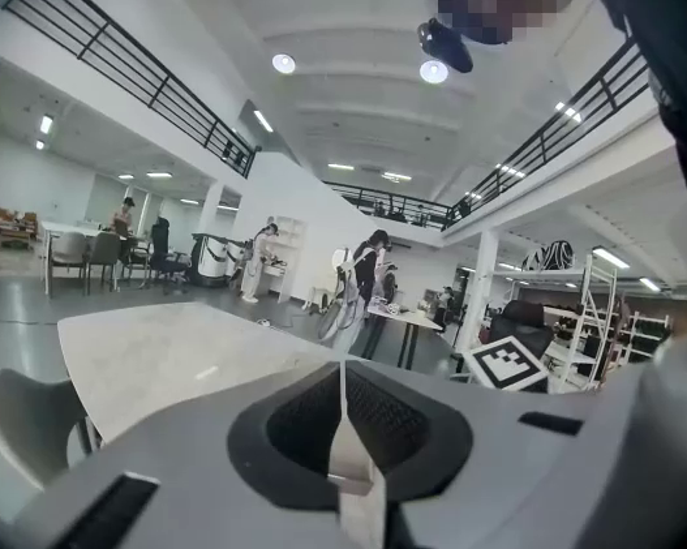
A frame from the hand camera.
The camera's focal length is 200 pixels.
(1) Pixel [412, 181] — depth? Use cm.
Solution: 767.1 centimeters.
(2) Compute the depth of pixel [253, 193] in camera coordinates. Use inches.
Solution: 174.8 inches.
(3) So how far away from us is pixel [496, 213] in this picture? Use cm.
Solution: 285.8 centimeters.
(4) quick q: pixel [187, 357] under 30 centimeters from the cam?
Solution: Nope.
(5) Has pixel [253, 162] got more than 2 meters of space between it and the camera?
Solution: Yep.
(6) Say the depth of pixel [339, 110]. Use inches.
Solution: 195.1 inches.
